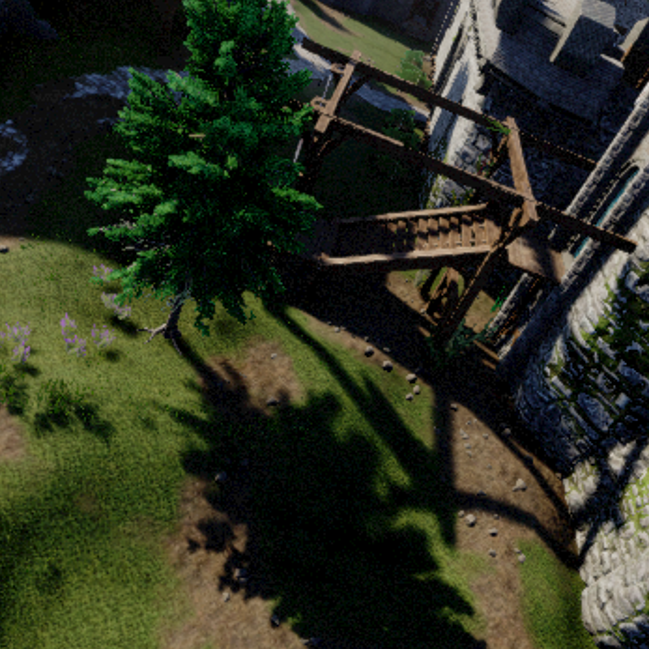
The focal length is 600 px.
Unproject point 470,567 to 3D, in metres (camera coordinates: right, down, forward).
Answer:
(3.94, 6.54, 15.62)

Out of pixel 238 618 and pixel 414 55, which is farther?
pixel 414 55

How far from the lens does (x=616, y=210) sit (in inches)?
700

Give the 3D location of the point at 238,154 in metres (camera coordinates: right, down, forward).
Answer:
(-1.91, -3.83, 13.85)

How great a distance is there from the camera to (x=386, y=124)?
132ft

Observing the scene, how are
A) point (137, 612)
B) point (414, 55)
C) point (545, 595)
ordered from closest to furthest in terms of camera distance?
1. point (137, 612)
2. point (545, 595)
3. point (414, 55)

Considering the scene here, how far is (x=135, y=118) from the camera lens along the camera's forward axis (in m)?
13.0

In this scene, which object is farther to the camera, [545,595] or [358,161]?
[358,161]

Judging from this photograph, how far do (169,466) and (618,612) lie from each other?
472 inches

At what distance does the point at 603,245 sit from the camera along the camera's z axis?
18.3m

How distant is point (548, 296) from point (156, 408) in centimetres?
1321

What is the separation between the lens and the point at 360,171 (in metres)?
33.2

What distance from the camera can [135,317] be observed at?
729 inches

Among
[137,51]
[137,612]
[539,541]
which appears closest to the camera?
[137,612]

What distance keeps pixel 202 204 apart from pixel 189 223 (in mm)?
754

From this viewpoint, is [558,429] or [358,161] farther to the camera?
[358,161]

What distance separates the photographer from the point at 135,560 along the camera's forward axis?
44.5 ft

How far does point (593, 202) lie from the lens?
20.7 metres

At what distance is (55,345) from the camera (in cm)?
1697

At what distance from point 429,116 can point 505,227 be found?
86.2 ft

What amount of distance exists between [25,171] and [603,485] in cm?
2134

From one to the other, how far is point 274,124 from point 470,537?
11.8 meters

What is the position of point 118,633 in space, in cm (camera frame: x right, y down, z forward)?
(-429, 650, 1252)
